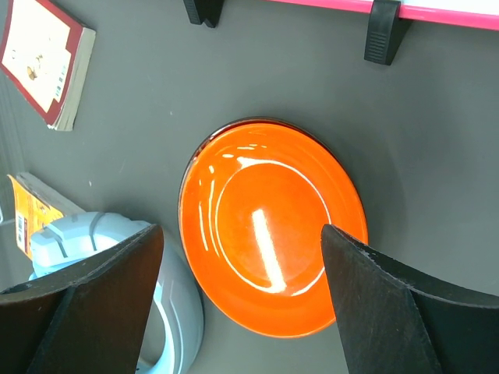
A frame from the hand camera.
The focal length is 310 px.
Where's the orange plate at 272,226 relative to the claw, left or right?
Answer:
right
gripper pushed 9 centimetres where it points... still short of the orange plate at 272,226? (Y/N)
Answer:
N
